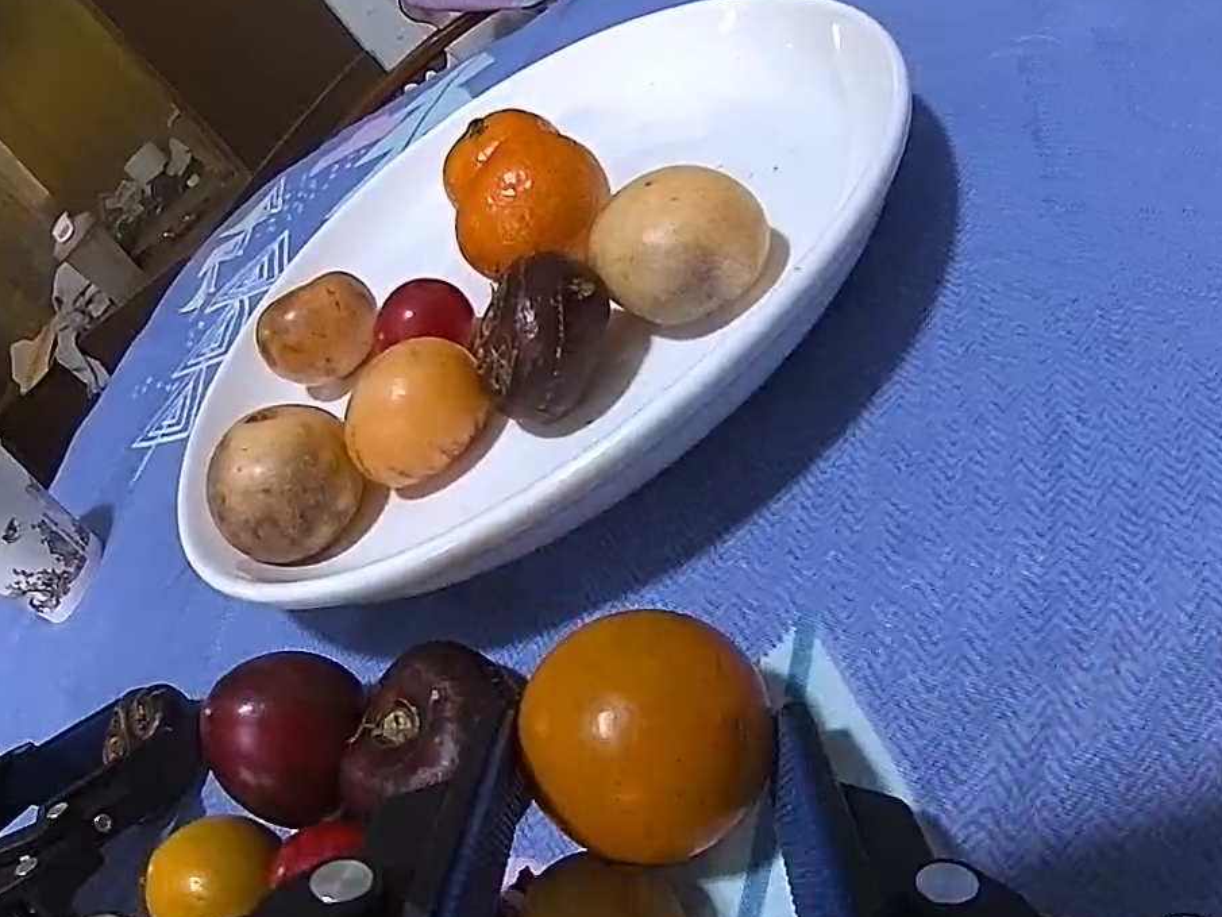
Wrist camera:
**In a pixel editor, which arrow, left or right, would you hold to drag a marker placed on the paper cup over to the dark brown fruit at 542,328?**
Right

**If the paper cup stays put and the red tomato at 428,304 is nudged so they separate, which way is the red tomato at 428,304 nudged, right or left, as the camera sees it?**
Right

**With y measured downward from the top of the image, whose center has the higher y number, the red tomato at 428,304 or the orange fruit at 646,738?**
The orange fruit

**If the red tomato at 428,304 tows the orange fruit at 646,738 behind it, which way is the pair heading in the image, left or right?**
Left

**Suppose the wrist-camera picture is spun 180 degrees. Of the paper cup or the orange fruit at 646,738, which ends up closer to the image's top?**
The orange fruit

